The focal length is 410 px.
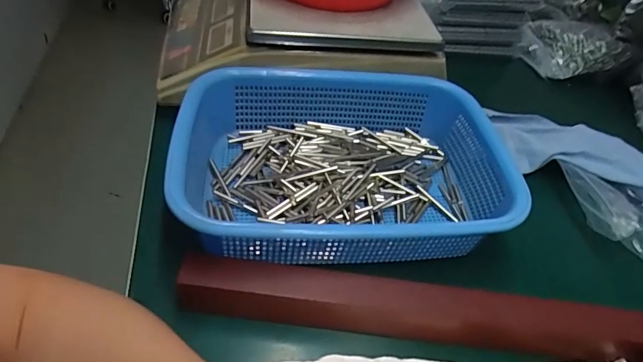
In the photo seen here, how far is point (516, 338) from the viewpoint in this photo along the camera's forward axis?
30.7 cm

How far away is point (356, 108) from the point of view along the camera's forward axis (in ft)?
1.470

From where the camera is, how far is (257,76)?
0.405 meters

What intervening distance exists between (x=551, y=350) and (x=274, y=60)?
1.137 ft

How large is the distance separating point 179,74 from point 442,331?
33.5 cm

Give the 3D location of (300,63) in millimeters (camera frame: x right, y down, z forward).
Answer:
(-22, -119, 416)

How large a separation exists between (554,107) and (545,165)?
0.942 feet

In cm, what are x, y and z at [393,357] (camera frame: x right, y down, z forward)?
(5.2, 12.6, 30.3)

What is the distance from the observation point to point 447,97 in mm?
428

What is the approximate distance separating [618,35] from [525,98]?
0.503ft

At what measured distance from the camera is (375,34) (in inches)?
16.08

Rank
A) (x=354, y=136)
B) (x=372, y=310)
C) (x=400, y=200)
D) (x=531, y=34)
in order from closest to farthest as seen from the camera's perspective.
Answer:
(x=372, y=310) → (x=400, y=200) → (x=354, y=136) → (x=531, y=34)

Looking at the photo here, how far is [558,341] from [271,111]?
328 millimetres

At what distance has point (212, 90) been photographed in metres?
0.412

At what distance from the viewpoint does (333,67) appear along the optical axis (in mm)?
422

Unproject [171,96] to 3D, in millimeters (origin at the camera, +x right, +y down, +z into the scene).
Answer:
(-152, -86, 424)

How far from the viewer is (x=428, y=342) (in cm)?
31.4

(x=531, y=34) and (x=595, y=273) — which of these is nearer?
(x=595, y=273)

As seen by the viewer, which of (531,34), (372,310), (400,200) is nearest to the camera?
(372,310)

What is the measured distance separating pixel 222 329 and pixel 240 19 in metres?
0.321

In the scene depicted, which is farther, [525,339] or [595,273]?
[595,273]

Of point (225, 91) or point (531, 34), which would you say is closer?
point (225, 91)

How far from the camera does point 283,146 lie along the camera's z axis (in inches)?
17.01
